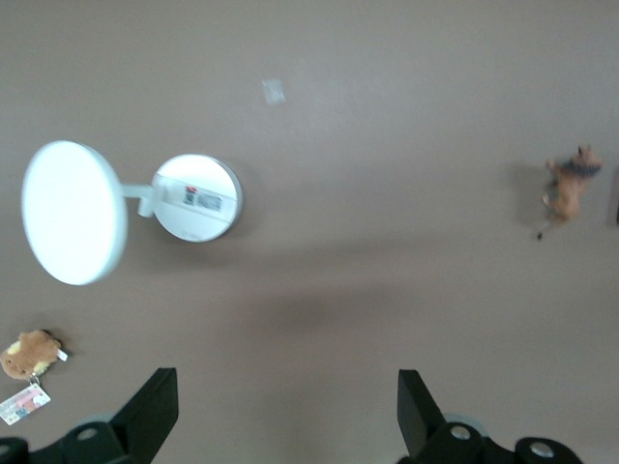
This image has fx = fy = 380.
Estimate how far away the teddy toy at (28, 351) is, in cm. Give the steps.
Physical size: about 6.3 cm
Edge pixels: (17, 338), (44, 371)
Apparent size = sqrt((44 - 17)^2 + (371 - 338)^2) = 43 px
Depth = focal length * physical size / apparent size = 380 * 6.3 / 43 = 55.7 cm
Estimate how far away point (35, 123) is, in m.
0.521
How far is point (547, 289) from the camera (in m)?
0.552
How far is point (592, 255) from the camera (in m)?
0.542
